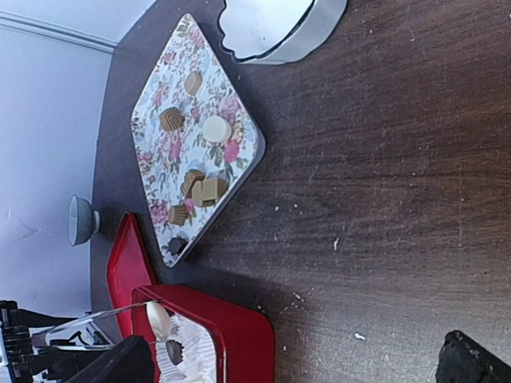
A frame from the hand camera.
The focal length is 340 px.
(1) to bring the red box seen at [240, 331] to the flowered tray seen at [167, 153], closer to camera or farther from camera? Answer in JSON.
Solution: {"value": "farther"}
(2) What horizontal direction, left or right, takes the white fluted bowl seen at [286, 0] to the flowered tray seen at [167, 153] in this picture? Answer in JSON.
Solution: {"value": "left"}
(3) The red box seen at [240, 331] right of jaws? Answer in JSON.
Solution: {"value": false}
(4) Suppose the gripper extends 10 centimeters forward. Do the fingertips end up short of the point level with the white fluted bowl seen at [286, 0]? Answer in JSON.
Solution: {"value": true}
(5) To head to the white fluted bowl seen at [286, 0], should the flowered tray seen at [167, 153] move down or up in the image? Answer in JSON.
Solution: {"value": "up"}
